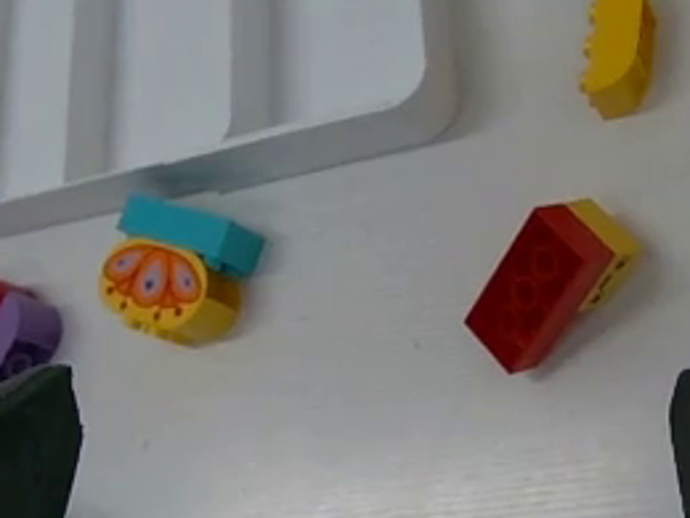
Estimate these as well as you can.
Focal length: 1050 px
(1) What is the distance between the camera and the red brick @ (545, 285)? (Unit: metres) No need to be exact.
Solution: ~0.41 m
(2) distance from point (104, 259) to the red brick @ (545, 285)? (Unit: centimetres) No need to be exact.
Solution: ~25 cm
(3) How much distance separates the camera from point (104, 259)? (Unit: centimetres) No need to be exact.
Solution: ~55 cm
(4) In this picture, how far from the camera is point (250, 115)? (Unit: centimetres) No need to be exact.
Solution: ~51 cm
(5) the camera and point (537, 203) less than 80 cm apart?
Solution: Yep
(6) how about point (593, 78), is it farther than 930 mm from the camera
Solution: Nope
